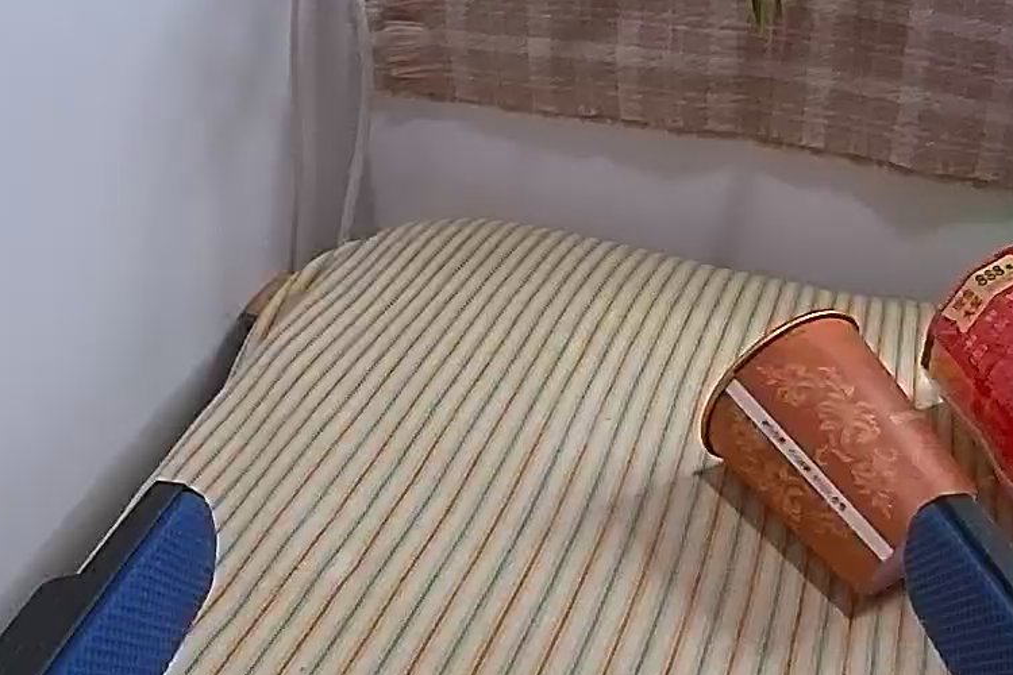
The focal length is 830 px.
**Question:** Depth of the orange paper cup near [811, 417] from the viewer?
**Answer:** 26.0 centimeters

